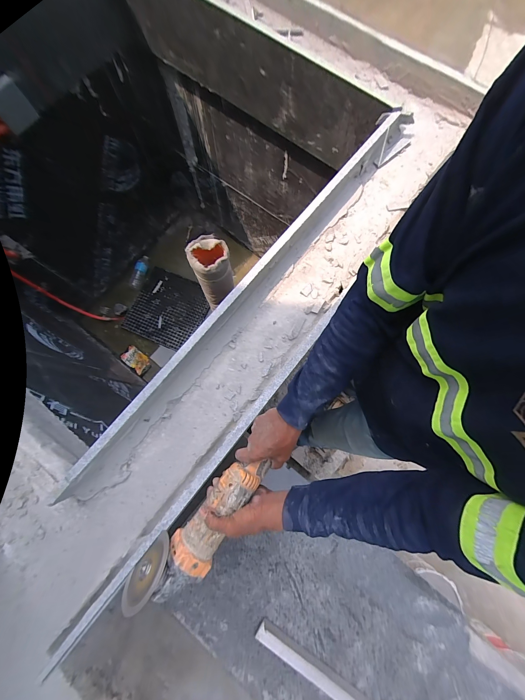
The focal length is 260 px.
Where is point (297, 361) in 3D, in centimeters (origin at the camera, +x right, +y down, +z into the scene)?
(7.1, 2.4, 53.2)

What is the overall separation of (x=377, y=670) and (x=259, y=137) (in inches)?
68.68

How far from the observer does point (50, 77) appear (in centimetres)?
88.2

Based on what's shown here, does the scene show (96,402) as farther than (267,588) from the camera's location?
Yes

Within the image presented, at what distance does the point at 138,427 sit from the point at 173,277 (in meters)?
1.392

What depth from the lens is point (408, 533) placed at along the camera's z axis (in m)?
0.317

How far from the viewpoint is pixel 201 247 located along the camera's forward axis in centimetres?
59.3

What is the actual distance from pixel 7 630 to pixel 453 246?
0.907 metres

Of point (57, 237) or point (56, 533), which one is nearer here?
point (56, 533)

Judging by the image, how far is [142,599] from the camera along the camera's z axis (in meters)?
0.392

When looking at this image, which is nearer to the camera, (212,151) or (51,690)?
(51,690)

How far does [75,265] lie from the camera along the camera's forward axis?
4.674ft

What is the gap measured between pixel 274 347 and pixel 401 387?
0.959 ft

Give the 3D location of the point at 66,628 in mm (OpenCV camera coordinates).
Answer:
(-359, 510, 477)

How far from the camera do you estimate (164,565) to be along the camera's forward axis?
0.422m

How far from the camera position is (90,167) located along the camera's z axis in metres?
1.173

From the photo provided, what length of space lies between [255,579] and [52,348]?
1.075 m

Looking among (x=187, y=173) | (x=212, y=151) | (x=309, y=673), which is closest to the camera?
(x=309, y=673)

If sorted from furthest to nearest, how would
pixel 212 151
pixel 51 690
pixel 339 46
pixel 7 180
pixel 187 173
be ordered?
pixel 187 173
pixel 212 151
pixel 7 180
pixel 339 46
pixel 51 690

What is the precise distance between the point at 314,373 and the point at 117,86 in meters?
1.433

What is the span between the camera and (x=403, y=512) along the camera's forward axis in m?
0.323

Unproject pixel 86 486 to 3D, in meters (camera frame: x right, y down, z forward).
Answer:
(-0.354, 0.273, 0.523)

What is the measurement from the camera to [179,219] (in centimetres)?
175.1
